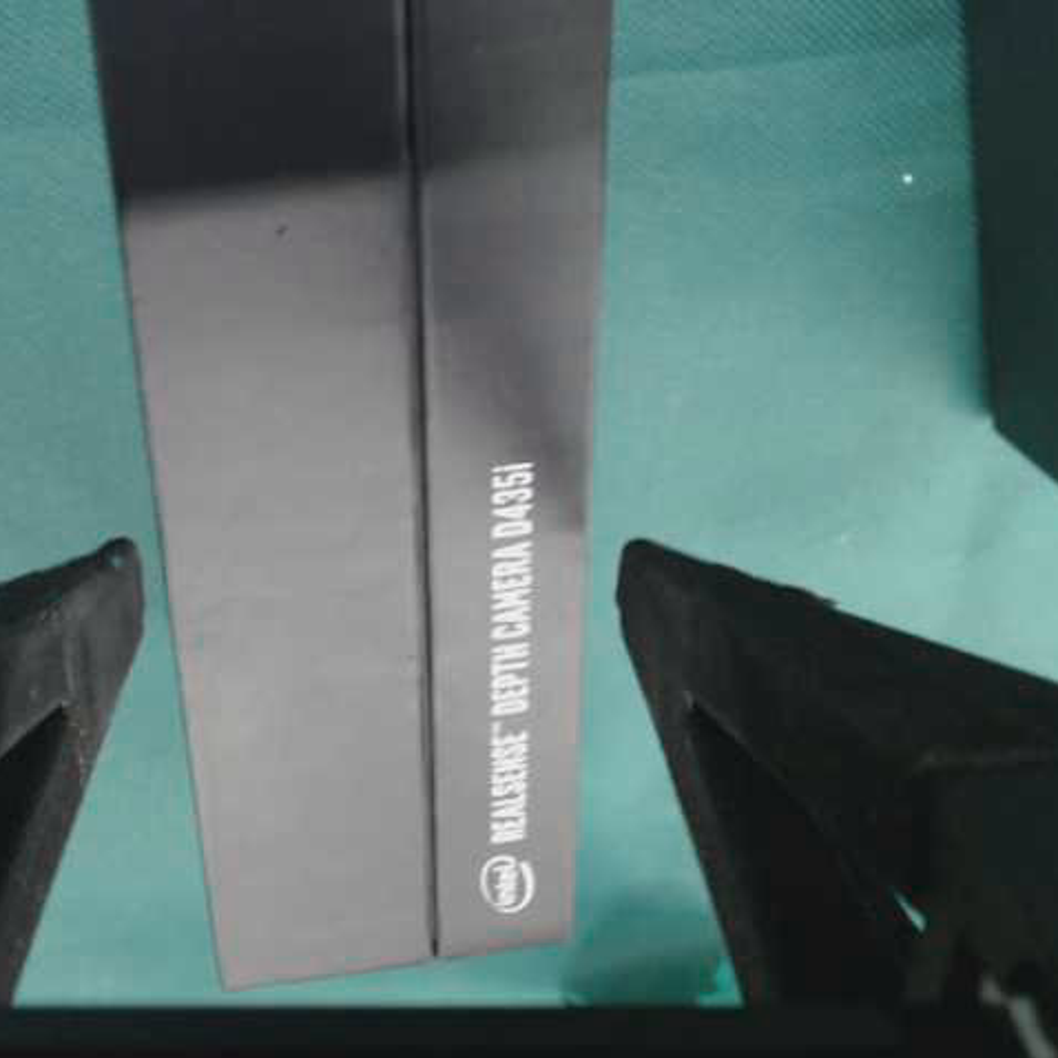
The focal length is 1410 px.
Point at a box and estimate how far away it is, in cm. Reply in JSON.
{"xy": [359, 182], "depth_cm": 13.8}
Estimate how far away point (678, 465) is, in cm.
27.5
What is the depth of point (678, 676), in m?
0.139
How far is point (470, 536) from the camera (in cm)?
16.2
